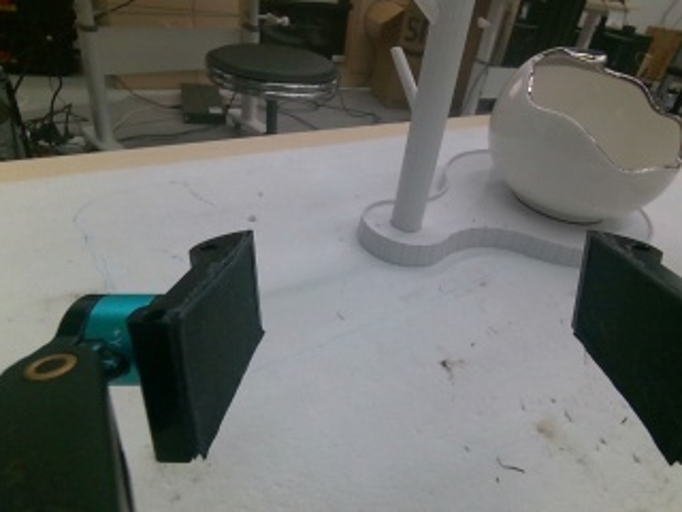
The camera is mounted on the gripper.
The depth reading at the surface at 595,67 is 33.5 cm.
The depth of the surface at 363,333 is 23.1 cm.
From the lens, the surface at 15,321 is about 21.3 cm away.
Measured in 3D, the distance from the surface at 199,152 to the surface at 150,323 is 33.5 cm.
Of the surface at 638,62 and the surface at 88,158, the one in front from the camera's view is the surface at 88,158.
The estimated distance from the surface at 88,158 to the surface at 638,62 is 412.9 cm.
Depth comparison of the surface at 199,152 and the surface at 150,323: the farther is the surface at 199,152.
